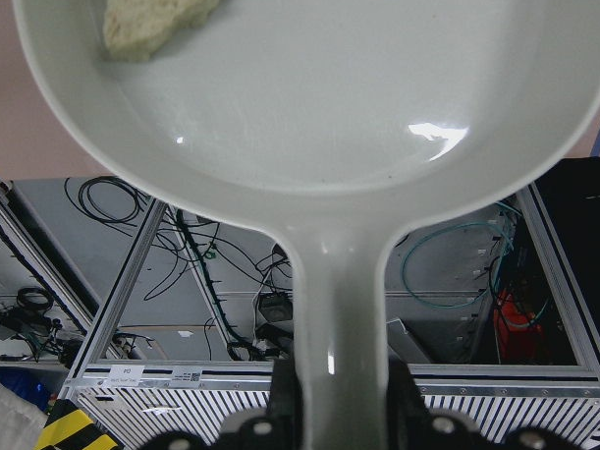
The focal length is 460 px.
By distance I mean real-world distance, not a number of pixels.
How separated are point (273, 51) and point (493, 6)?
0.101 meters

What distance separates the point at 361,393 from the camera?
14.1 cm

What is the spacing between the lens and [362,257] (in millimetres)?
156

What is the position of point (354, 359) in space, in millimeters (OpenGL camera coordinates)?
(17, -43, -145)

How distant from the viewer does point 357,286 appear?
0.152 m

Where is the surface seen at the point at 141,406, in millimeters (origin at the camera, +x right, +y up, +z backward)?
(-367, -422, -1067)

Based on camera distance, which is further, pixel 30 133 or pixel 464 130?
pixel 30 133

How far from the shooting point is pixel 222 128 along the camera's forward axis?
0.207 m

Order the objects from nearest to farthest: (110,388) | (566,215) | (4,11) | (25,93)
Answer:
(4,11) → (25,93) → (110,388) → (566,215)

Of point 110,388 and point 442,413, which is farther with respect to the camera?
point 110,388

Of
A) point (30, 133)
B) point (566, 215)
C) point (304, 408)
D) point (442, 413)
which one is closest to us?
point (442, 413)

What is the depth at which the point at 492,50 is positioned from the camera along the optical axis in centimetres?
20.7

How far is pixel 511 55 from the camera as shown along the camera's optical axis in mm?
205

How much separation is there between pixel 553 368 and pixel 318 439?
98.7 centimetres

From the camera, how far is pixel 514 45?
0.204m

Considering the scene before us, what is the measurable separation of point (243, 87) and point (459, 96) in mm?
100

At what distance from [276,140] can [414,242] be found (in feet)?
4.861

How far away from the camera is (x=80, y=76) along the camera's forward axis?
178 mm

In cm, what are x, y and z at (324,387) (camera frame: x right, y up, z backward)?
(0.8, -5.1, -14.3)

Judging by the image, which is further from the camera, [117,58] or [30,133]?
[30,133]

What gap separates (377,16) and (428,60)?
3.1cm

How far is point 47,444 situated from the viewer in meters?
0.942

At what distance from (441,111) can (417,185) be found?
0.141 feet
